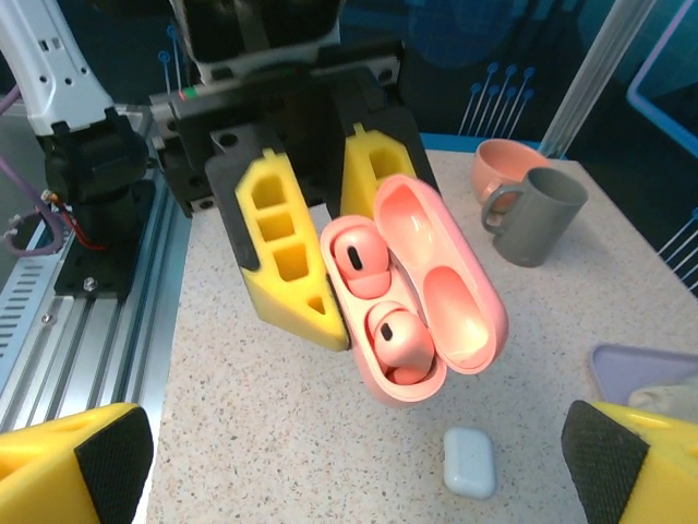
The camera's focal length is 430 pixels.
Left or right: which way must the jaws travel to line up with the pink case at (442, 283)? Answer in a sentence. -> That's right.
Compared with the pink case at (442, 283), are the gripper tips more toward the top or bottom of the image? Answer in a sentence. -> The gripper tips are closer to the bottom edge than the pink case at (442, 283).
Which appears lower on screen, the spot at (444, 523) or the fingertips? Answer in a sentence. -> In the image, the spot at (444, 523) appears lower than the fingertips.
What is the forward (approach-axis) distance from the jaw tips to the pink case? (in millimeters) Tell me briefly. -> About 34 mm.
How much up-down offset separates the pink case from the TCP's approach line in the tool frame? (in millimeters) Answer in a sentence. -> You need 17 mm up.
